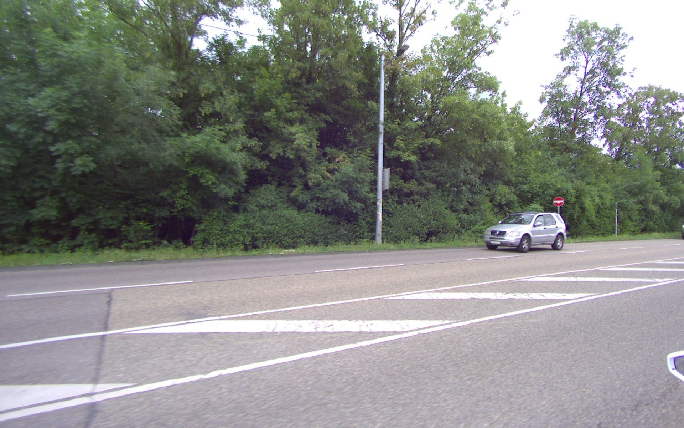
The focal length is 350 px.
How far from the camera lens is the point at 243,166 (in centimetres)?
1419

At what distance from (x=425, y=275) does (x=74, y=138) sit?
9.93 metres

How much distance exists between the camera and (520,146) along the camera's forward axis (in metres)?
25.0

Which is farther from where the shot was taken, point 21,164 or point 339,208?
point 339,208

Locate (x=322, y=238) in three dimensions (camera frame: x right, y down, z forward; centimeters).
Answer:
(-92, 91, 1494)

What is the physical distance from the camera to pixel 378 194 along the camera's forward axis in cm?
1610

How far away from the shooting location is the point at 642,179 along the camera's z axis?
98.4ft

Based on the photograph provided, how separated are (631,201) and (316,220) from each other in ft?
99.8

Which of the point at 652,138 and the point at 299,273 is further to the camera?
the point at 652,138

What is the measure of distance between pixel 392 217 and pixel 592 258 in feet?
26.6

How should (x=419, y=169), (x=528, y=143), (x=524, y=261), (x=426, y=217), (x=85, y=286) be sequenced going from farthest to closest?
(x=528, y=143)
(x=419, y=169)
(x=426, y=217)
(x=524, y=261)
(x=85, y=286)

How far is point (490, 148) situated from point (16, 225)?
22.3 m

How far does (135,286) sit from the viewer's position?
23.6ft

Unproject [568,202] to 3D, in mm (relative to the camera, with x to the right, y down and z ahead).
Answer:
(15596, -945, 24426)

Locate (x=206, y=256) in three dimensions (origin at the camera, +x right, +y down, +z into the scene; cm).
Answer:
(-443, 122, 1121)

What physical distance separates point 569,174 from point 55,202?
1236 inches

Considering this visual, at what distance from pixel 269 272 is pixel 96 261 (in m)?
5.28

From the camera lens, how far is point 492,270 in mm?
9150

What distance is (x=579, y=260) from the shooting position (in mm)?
11241

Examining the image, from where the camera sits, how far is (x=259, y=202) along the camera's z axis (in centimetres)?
1347

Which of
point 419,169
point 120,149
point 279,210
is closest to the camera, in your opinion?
point 120,149

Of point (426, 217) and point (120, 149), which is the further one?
point (426, 217)

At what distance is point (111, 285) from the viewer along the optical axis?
23.8ft
